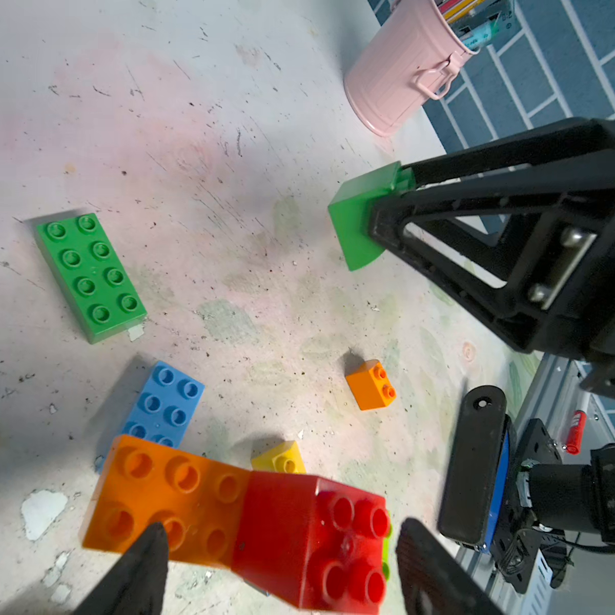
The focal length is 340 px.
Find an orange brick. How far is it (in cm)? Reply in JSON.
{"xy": [166, 485], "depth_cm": 11.3}
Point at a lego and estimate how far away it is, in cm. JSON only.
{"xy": [74, 244], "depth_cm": 19.1}
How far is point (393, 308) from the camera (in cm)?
36.0
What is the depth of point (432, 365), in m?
0.373
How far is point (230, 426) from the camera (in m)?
0.233
